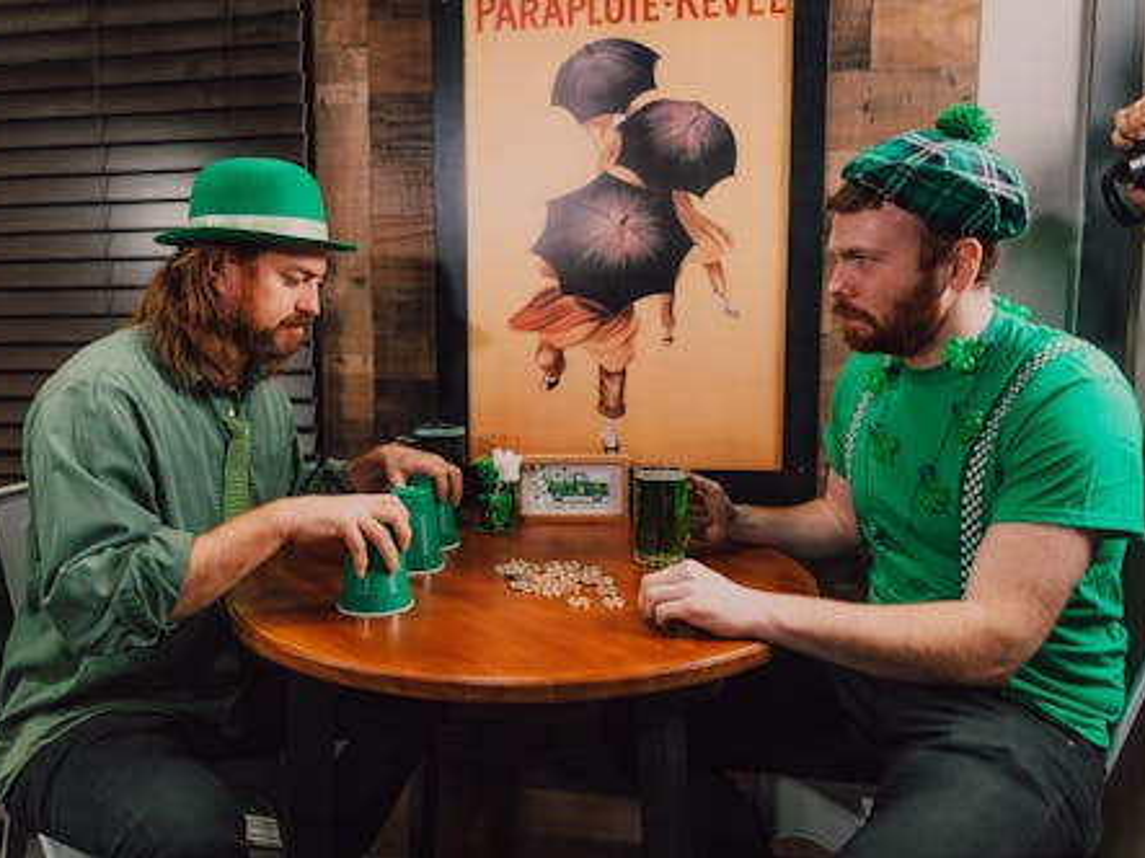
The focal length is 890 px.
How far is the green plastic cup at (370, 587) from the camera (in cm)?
135.4
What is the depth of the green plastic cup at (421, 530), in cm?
154.1
